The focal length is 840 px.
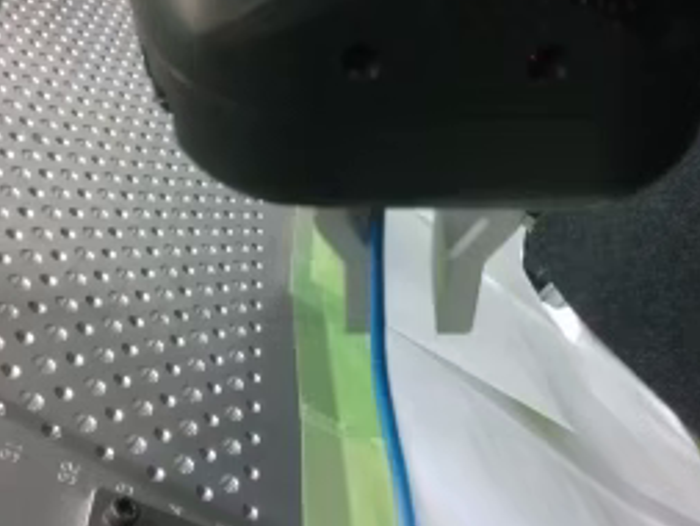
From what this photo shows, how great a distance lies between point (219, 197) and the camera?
0.51 meters

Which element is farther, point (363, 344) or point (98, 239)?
point (363, 344)

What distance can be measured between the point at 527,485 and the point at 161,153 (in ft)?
0.95

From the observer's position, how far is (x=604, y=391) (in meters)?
0.73

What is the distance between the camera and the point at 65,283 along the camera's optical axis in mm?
355

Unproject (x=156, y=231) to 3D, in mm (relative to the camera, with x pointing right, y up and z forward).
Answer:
(-101, 17, 436)

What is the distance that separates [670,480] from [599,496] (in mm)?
124

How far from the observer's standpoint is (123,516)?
0.877ft

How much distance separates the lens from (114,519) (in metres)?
0.27

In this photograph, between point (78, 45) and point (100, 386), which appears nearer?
point (100, 386)

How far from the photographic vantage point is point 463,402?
0.50 meters

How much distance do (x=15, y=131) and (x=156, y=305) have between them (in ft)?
0.41

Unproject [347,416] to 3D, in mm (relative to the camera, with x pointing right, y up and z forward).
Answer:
(-1, -75, 410)

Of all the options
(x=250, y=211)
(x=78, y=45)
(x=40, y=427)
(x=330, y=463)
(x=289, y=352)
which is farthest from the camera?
(x=78, y=45)

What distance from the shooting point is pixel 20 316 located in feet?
1.06

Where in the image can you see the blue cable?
(383, 375)

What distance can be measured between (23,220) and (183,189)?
5.10 inches

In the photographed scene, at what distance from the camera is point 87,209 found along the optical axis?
411 millimetres
